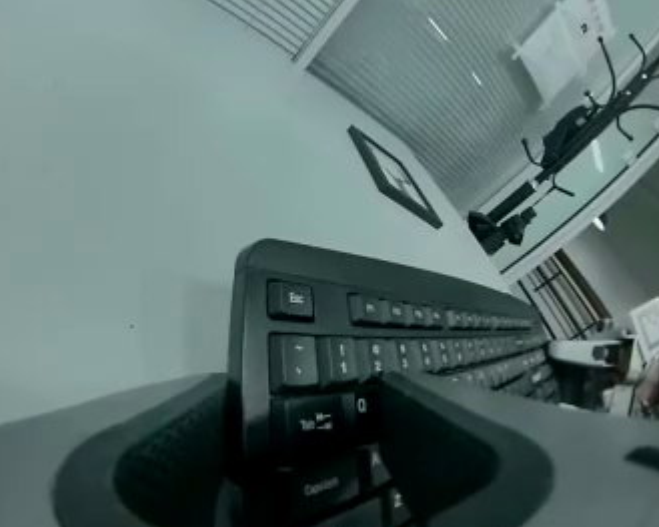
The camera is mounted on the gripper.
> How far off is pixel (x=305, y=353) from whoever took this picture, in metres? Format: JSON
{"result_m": 0.111}
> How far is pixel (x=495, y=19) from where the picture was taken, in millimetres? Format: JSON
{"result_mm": 686}
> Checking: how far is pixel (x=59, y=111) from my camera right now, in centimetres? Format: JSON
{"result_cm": 12.4}
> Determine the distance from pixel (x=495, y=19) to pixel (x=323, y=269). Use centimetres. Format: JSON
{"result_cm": 106.1}
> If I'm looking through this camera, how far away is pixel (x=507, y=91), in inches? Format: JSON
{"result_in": 35.3}
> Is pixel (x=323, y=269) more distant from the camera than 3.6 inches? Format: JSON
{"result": true}
